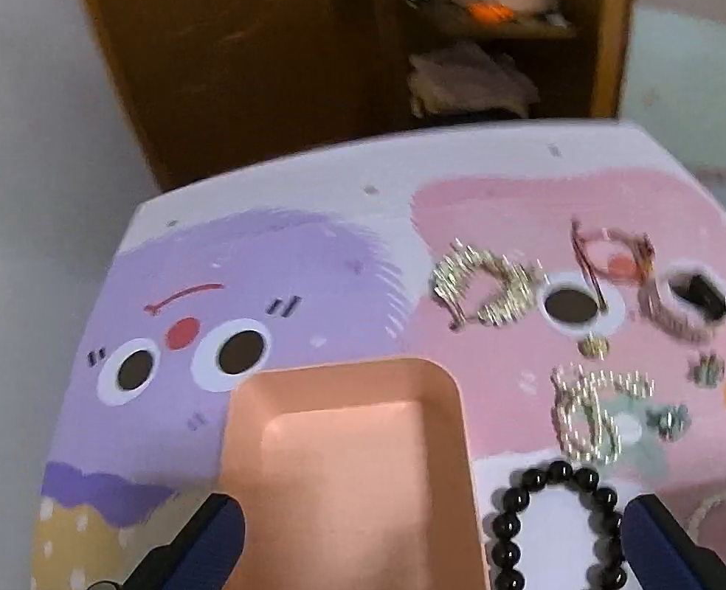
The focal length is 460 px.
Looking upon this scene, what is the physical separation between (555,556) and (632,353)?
0.15 metres

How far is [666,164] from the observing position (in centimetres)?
43.5

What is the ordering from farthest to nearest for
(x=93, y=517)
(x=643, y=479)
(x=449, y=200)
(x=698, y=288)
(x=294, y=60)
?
(x=294, y=60)
(x=449, y=200)
(x=698, y=288)
(x=93, y=517)
(x=643, y=479)

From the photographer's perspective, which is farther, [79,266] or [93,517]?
[79,266]

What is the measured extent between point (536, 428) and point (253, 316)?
0.23m

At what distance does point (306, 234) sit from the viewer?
42.2 cm

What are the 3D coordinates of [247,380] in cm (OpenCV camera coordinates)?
(-6.8, 4.8, 25.5)

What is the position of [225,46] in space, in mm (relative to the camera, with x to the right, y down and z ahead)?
(-455, -802, 1249)

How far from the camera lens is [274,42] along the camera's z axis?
1.27 meters

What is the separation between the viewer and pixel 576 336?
0.29m

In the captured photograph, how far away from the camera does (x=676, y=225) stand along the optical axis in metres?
0.36

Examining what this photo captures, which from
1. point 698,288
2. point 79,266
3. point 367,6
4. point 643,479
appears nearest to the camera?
point 643,479

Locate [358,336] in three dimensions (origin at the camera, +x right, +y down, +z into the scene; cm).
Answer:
(-0.3, 3.0, 32.4)

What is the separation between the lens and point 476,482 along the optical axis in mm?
233

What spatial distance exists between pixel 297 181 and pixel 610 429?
1.314 feet

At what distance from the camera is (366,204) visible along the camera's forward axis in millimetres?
438

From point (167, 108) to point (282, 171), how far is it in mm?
1144

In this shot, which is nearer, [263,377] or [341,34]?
[263,377]

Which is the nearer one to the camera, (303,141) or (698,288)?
(698,288)

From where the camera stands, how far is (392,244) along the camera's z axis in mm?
389

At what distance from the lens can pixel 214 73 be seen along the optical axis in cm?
131.0

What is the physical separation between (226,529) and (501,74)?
4.157ft

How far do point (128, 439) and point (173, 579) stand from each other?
0.27m
